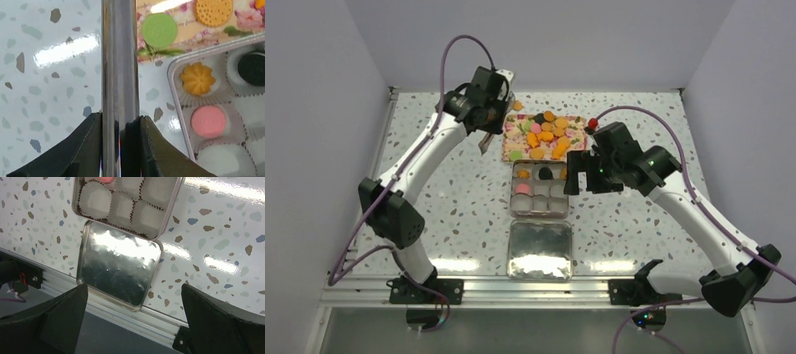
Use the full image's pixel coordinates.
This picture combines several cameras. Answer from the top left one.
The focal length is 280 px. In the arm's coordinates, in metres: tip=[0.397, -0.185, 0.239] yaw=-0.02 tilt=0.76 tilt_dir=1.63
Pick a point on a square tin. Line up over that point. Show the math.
Square tin: at (173, 87)
Going straight down, the gripper lands at: (120, 119)
Error right in the picture ≈ 0.044 m
Error up in the picture ≈ -0.008 m, ignoring height (the point only appears above the landing spot because of the viewpoint)
Picture right, in the arm's axes = (cos(yaw), sin(yaw)) = (cos(-0.02), sin(-0.02)) = (1.000, -0.020)
Picture up, in the arm's axes = (-sin(yaw), cos(yaw)) = (0.020, 1.000)
Move = error right · picture right + error up · picture up = 0.044 · (1.000, -0.020) + (-0.008) · (0.020, 1.000) = (0.044, -0.009) m
New position = tip + move = (0.397, -0.185) + (0.044, -0.009) = (0.441, -0.194) m
Length of the move = √(0.044² + (-0.009)²) = 0.045 m
Lined up before the move (within 0.02 m)? 0.045 ≥ 0.02, so no
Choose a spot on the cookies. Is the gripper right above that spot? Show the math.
Cookies: at (214, 8)
Going straight down, the gripper lands at: (120, 119)
Error right in the picture ≈ 0.093 m
Error up in the picture ≈ 0.090 m
Picture right, in the arm's axes = (cos(yaw), sin(yaw)) = (cos(-0.02), sin(-0.02)) = (1.000, -0.020)
Picture up, in the arm's axes = (-sin(yaw), cos(yaw)) = (0.020, 1.000)
Move = error right · picture right + error up · picture up = 0.093 · (1.000, -0.020) + 0.090 · (0.020, 1.000) = (0.095, 0.088) m
New position = tip + move = (0.397, -0.185) + (0.095, 0.088) = (0.492, -0.097) m
Length of the move = √(0.095² + 0.088²) = 0.129 m
Lined up (within 0.02 m)? 0.129 ≥ 0.02, so no
